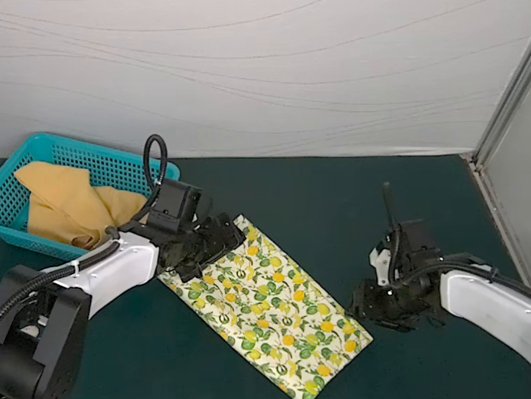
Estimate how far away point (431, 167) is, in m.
1.254
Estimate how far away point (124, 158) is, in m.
1.118
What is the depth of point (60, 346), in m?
0.504
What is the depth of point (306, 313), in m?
0.979
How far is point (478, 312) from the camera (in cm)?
61.5
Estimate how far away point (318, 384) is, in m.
0.876
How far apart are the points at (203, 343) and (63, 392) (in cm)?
44.2
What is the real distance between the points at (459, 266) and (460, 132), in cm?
69.1
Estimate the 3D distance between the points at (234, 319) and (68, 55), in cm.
61.0
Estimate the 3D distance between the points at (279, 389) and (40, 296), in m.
0.494
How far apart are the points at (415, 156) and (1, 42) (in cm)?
96.8
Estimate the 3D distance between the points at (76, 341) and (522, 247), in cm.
103.0
